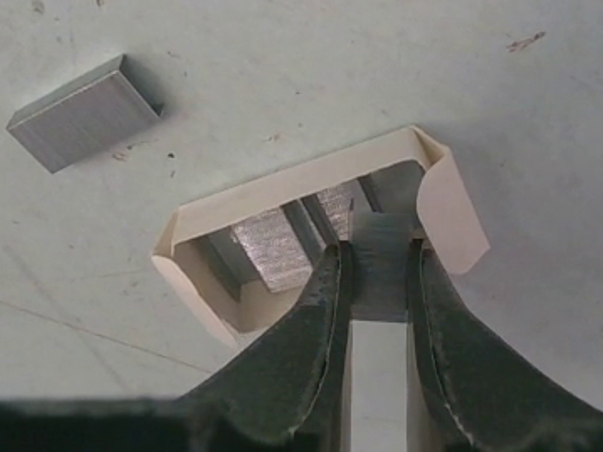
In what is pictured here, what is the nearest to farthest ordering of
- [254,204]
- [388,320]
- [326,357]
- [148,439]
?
[148,439] → [326,357] → [388,320] → [254,204]

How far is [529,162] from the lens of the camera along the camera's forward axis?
0.153 metres

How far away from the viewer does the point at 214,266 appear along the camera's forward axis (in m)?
0.163

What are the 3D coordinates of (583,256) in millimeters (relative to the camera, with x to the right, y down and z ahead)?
(69, 8, 172)

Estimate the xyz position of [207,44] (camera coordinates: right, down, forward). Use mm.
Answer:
(-17, -34, 135)

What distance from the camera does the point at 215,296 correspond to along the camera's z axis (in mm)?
162

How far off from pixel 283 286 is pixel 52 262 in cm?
5.2

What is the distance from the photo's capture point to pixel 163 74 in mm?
139

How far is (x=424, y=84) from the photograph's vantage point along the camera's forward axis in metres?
0.140

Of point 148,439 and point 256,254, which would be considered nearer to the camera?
point 148,439

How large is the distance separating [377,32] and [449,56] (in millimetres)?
15

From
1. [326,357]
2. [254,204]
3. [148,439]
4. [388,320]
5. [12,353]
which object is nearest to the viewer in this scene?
[148,439]

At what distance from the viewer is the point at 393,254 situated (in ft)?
0.438

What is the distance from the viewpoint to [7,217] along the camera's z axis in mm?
163

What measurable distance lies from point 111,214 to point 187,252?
0.068 feet

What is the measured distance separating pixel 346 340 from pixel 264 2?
66 millimetres

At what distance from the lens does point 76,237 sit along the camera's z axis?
167mm

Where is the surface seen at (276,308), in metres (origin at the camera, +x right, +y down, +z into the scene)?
(-0.005, 0.018, 0.168)

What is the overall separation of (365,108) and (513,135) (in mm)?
32

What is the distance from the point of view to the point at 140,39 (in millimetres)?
134

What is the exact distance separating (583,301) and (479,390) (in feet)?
0.397

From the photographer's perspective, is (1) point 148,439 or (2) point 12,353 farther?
(2) point 12,353

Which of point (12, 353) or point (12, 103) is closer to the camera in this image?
point (12, 103)
